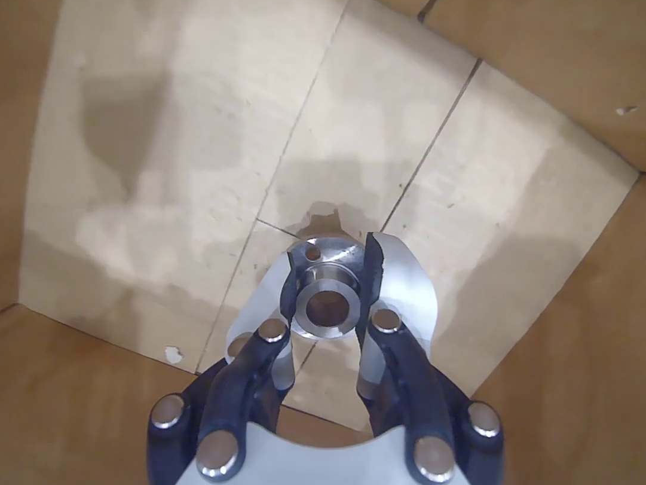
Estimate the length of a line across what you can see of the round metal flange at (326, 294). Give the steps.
Real size ≈ 4.3 cm
Endpoints: (326, 236), (326, 338)
Apparent size = 338 - 236 = 102 px
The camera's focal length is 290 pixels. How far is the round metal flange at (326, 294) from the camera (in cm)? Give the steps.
Distance = focal length × real size / apparent size = 290 × 4.3 / 102 = 12.2 cm
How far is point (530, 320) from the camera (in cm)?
16.7
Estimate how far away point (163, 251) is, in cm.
15.1
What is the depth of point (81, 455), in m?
0.114
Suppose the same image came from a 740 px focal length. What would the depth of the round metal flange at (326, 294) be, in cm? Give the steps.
Distance = focal length × real size / apparent size = 740 × 4.3 / 102 = 31.2 cm
